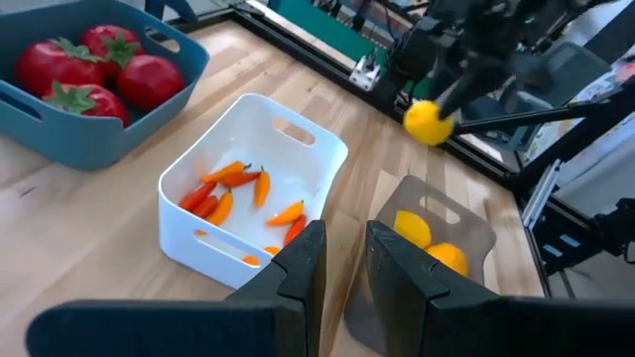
From the wrist camera view, how far is the white basket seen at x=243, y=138 from the fingertips? Round it. Reply in plain English.
Answer:
Measured at the fingertips, my distance to the white basket is 32 cm.
How far in front of the end effector tip, along its axis, is the yellow lemon seen at x=429, y=129? Round it. Reply in plain English.
Answer:
Depth-wise, along the approach, the yellow lemon seen at x=429, y=129 lies in front of the fingers by 30 cm.
how much to nudge the hand left or right for the yellow lemon seen at x=429, y=129
Round it. Reply in plain English.
Answer:
The left/right displacement of the yellow lemon seen at x=429, y=129 relative to the tool tip is 12 cm right.
